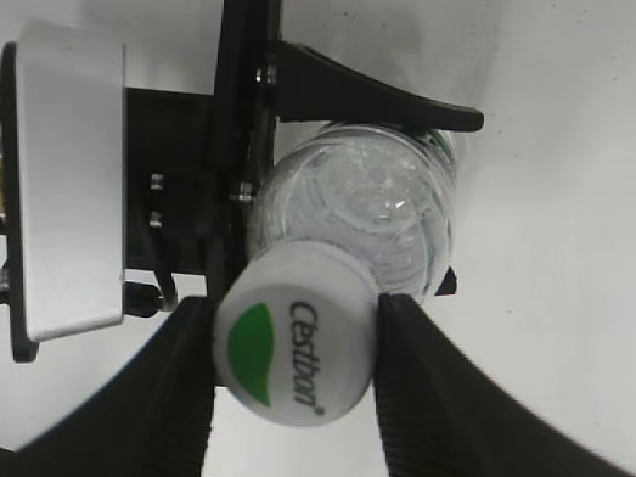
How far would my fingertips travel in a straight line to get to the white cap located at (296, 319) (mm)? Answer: 20 mm
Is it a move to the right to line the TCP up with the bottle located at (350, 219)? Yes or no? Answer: Yes
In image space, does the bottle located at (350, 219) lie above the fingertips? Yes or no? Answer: Yes
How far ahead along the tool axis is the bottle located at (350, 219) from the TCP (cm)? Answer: 3 cm
